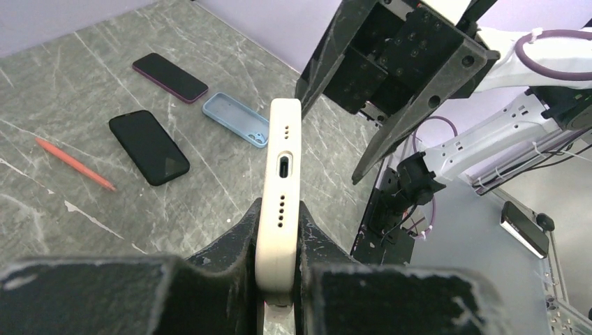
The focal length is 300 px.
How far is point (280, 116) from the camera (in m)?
0.112
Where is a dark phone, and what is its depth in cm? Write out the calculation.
Pixel: (516, 222)
Edges: (502, 210), (547, 250)
Span in the image = sqrt((547 - 502)^2 + (250 - 210)^2) = 60 px
True span ≈ 15.4 cm
Distance = focal length * true span / span in the image = 300 * 15.4 / 60 = 77.0 cm
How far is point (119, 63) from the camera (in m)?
0.608
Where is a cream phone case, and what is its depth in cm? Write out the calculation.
Pixel: (278, 219)
Edges: (263, 201), (299, 203)
Span in the image = sqrt((299 - 263)^2 + (203 - 201)^2) = 36 px
True span ≈ 1.1 cm
Distance = focal length * true span / span in the image = 300 * 1.1 / 36 = 9.2 cm
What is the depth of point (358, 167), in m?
0.221
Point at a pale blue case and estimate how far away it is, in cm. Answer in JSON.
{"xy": [223, 108], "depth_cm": 64.6}
